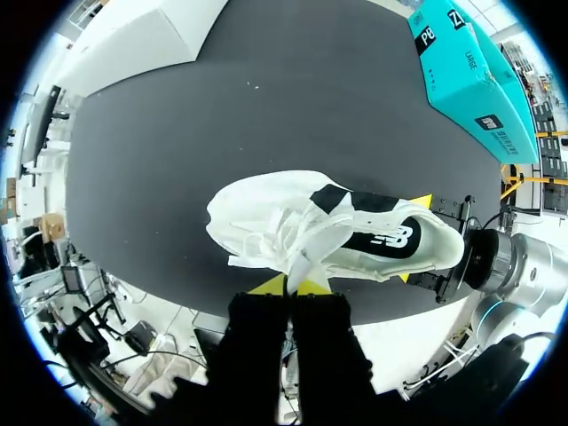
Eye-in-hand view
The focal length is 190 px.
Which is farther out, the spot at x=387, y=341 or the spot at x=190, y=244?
The spot at x=387, y=341
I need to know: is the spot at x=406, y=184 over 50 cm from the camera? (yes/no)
No
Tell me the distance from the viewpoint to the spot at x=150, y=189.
~22.4 cm
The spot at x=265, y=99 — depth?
~21.9 cm
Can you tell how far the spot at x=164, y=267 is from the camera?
~23.9 cm
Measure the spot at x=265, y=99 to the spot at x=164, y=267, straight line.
~29.1 cm
